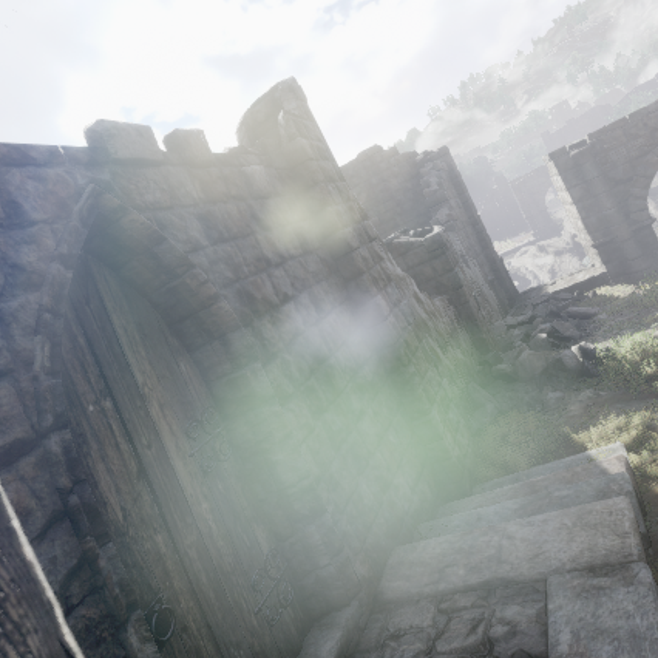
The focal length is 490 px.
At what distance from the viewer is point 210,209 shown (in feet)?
15.8

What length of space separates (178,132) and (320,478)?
3.64 metres

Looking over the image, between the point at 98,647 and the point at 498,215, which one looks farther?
the point at 498,215

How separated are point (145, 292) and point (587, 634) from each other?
4.10 m

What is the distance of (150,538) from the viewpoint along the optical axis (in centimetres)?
361

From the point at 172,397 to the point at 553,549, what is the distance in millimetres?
3486

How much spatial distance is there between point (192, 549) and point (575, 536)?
320 centimetres

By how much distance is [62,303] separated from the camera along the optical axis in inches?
123

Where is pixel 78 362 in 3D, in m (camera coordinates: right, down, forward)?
(-1.75, 0.21, 3.46)

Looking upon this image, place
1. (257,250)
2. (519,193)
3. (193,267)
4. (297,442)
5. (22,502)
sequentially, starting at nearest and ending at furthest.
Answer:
1. (22,502)
2. (193,267)
3. (297,442)
4. (257,250)
5. (519,193)

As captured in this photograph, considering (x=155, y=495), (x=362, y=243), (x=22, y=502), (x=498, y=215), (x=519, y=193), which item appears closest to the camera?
(x=22, y=502)

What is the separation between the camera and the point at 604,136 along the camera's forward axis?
1729 centimetres

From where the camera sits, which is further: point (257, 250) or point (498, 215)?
point (498, 215)

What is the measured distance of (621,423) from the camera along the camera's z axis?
7.31 meters

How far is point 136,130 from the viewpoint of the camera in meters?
4.05

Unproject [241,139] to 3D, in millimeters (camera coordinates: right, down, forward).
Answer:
(-1469, -3180, 7901)

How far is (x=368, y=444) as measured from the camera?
6.02 metres

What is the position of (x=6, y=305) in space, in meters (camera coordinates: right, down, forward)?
(-1.83, -0.15, 2.79)

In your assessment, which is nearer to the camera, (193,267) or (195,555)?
(195,555)

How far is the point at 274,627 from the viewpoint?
4.35 metres

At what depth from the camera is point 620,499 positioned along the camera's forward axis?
15.3ft

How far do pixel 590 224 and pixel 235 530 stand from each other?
60.1ft

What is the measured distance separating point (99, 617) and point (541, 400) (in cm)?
847
